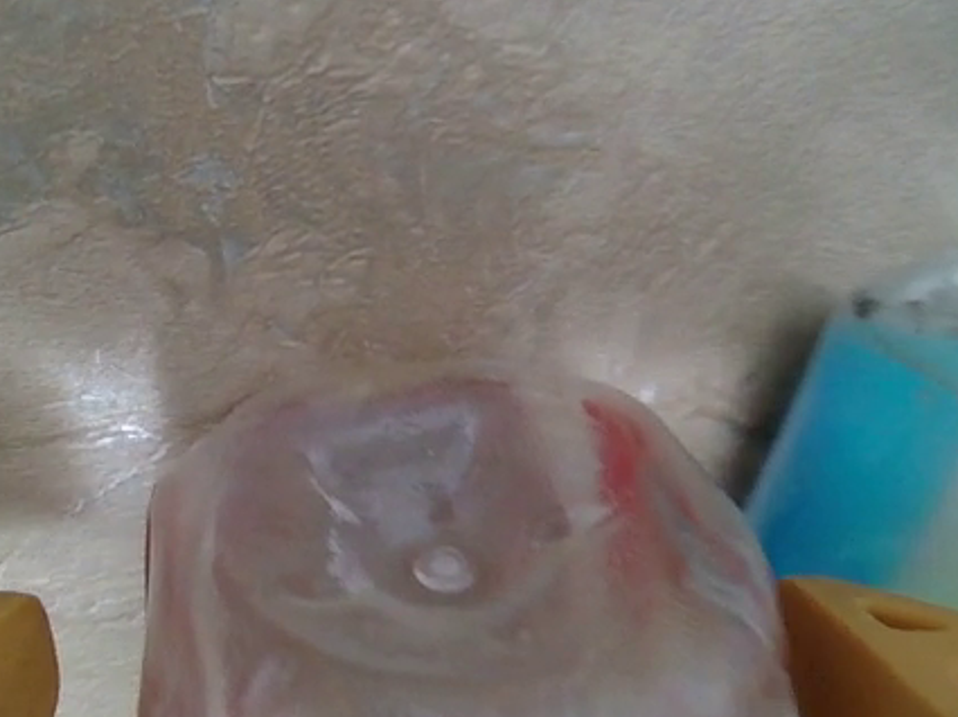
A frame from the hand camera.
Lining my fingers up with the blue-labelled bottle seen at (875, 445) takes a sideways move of 7.1 cm right.
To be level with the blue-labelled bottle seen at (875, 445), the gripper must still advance 3.9 cm.
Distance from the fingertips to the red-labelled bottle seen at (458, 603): 2.2 cm.
